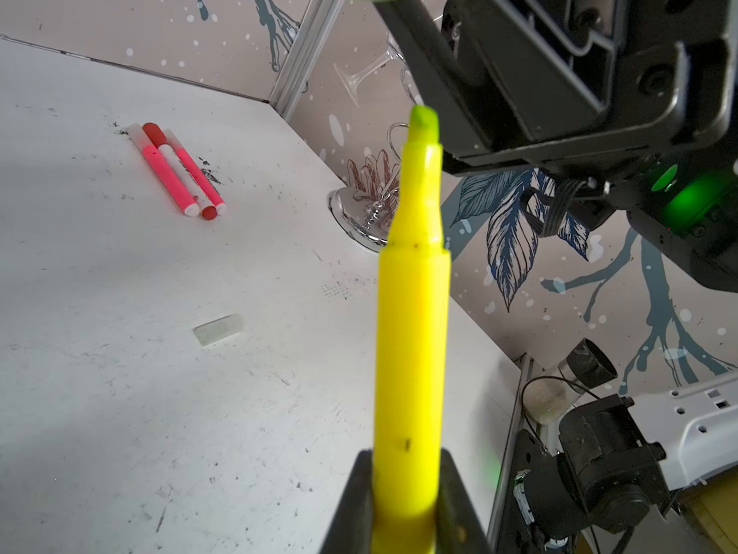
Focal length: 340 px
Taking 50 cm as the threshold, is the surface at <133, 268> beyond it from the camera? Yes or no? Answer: No.
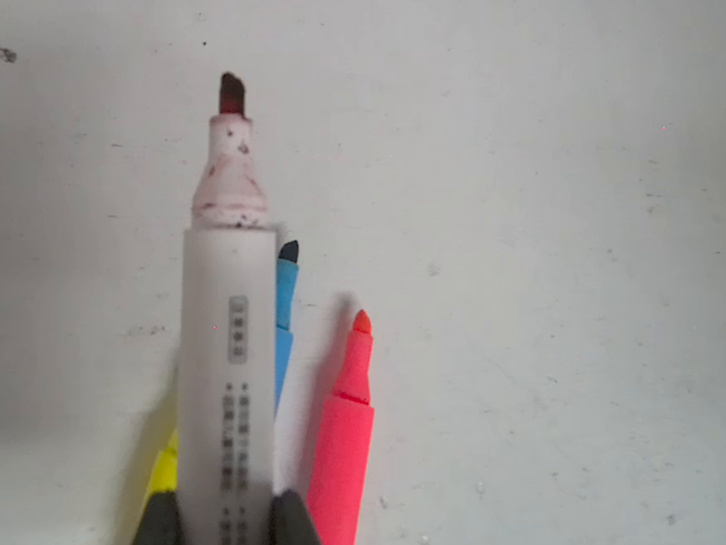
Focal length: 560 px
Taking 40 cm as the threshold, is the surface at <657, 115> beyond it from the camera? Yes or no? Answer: No.
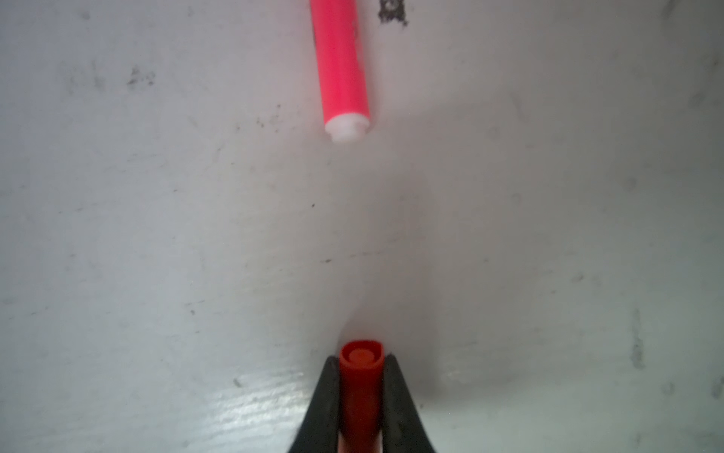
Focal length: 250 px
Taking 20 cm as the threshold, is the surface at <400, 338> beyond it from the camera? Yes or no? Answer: No.
